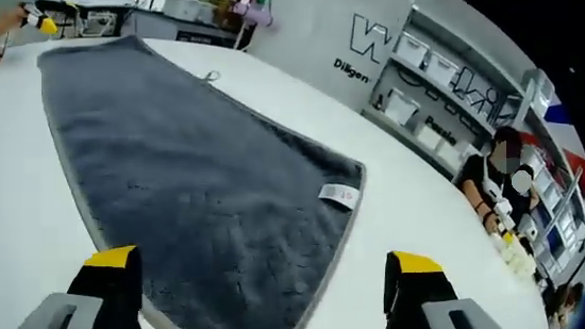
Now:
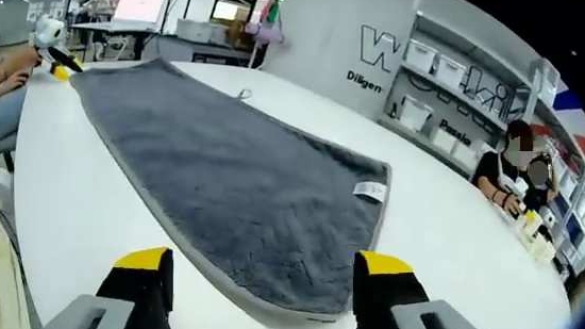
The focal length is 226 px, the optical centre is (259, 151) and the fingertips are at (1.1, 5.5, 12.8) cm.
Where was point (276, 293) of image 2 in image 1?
[199, 324]
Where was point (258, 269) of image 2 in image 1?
[183, 292]
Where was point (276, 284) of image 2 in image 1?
[200, 312]
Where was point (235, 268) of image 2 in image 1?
[155, 289]
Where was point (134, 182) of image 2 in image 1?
[69, 177]
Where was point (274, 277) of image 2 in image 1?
[201, 302]
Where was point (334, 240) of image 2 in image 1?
[284, 257]
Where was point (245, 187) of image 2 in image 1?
[188, 187]
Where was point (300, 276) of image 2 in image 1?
[233, 302]
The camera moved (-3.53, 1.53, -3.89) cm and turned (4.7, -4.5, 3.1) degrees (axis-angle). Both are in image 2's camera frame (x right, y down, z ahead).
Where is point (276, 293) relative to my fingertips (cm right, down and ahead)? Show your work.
Same point in image 1: (199, 324)
Lens distortion: too large to triangulate
Depth ≈ 14.0 cm
Right of the camera ≈ 1.2 cm
Down from the camera ≈ 10.3 cm
From the fingertips = (right, down, depth) - fingertips = (1.2, 10.3, 14.0) - (1.1, 5.5, 12.8) = (0.1, 4.8, 1.2) cm
Would closing now pinch that exact spot? no
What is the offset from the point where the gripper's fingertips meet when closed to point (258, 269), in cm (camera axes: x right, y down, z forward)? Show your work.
Same point in image 1: (183, 292)
Lens distortion: too large to triangulate
Depth ≈ 15.6 cm
Right of the camera ≈ 0.0 cm
Down from the camera ≈ 9.1 cm
From the fingertips = (right, down, depth) - fingertips = (0.0, 9.1, 15.6) - (1.1, 5.5, 12.8) = (-1.1, 3.6, 2.8) cm
Would closing now pinch that exact spot? no
